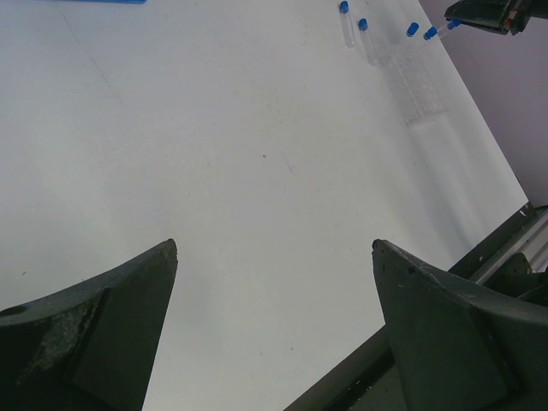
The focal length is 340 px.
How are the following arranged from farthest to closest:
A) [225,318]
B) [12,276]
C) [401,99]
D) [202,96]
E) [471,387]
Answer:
[401,99]
[202,96]
[225,318]
[12,276]
[471,387]

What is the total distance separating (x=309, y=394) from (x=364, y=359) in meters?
0.081

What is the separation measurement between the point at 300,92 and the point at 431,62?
0.347 meters

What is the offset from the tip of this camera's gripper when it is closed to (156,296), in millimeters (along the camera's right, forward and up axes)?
(-43, -25, -15)

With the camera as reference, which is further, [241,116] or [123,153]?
[241,116]

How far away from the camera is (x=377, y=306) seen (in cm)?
41.3

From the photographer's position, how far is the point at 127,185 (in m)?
0.317

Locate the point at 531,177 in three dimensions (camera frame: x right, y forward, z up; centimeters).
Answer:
(54.2, 70.6, 6.5)

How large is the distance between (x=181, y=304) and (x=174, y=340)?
3.1 centimetres

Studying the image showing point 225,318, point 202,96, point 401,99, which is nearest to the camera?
point 225,318

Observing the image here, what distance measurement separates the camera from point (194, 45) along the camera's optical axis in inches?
15.77

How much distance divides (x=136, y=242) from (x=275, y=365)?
0.181 m

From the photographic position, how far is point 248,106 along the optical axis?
41.0cm

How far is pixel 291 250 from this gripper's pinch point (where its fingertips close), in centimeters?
23.3

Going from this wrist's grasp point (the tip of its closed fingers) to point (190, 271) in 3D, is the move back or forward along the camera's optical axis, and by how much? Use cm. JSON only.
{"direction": "forward", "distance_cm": 17.2}

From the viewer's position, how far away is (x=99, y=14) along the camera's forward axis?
0.356 meters

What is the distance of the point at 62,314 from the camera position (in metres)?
0.072

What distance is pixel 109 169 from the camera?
31.4 cm

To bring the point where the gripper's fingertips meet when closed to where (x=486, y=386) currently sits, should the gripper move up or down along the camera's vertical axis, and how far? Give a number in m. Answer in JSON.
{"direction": "down", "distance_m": 0.020}

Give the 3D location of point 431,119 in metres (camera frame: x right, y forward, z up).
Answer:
(0.273, 0.586, 0.157)

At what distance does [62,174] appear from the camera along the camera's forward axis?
0.967 feet

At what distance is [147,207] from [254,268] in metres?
0.124

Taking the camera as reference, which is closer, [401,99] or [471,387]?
[471,387]

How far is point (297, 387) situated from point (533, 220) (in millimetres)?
604

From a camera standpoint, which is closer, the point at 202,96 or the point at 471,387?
the point at 471,387

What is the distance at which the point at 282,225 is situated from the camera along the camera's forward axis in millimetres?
384

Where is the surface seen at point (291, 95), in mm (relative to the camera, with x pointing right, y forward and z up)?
(20, 449, 151)
